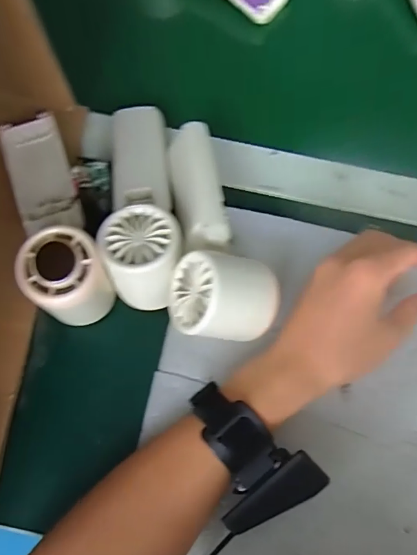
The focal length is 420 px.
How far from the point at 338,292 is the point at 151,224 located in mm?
132

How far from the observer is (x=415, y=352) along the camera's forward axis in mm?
314

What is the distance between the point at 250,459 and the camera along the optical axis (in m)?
0.247

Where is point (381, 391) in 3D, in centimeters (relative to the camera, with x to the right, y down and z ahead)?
(13.0, 8.8, 30.4)

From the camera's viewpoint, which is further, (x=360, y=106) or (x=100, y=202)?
(x=360, y=106)

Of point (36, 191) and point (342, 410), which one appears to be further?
point (36, 191)

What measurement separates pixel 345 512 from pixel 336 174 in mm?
270

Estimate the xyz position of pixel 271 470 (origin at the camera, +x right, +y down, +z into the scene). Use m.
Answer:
(0.041, 0.126, 0.249)

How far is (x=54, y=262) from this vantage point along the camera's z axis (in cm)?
28.8

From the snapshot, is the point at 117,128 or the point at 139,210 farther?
the point at 117,128

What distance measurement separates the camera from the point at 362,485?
0.282 metres

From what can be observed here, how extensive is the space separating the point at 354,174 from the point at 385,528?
28.0 cm

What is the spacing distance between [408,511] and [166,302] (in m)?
0.230

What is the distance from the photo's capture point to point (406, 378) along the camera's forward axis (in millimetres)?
307

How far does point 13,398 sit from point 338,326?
0.771 feet

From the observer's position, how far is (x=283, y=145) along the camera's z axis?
1.715ft

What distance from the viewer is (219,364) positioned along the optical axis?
0.304 metres

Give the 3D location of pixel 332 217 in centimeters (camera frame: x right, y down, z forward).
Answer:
(10.3, -4.3, 37.1)

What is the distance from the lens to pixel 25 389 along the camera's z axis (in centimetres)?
30.3

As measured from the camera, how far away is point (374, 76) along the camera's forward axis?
0.498 meters

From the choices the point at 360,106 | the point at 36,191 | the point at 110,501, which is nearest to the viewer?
the point at 110,501

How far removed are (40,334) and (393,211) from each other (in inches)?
11.82

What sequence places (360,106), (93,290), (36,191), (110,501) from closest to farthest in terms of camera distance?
(110,501), (93,290), (36,191), (360,106)
